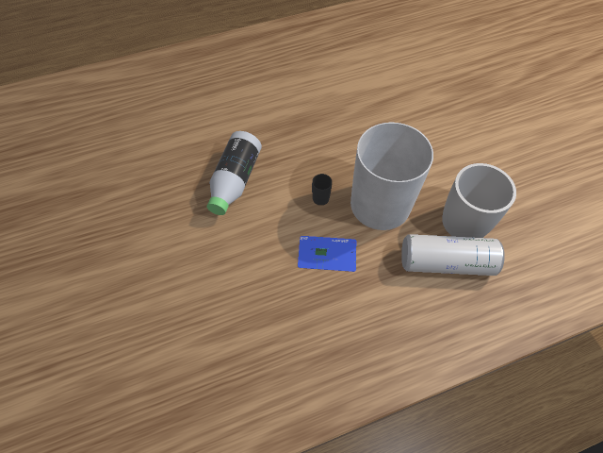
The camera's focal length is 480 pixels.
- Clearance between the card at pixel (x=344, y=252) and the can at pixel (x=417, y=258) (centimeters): 7
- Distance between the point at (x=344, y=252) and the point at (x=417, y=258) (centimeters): 11
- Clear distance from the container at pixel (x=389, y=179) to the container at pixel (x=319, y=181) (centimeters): 3
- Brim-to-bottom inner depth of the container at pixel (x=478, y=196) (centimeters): 9
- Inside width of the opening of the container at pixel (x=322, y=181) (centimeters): 3
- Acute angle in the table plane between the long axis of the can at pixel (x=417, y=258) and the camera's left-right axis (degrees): 3
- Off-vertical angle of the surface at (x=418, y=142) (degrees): 1
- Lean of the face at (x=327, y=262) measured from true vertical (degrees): 90
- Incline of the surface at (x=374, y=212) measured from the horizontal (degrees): 88
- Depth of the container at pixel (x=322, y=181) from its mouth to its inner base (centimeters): 4
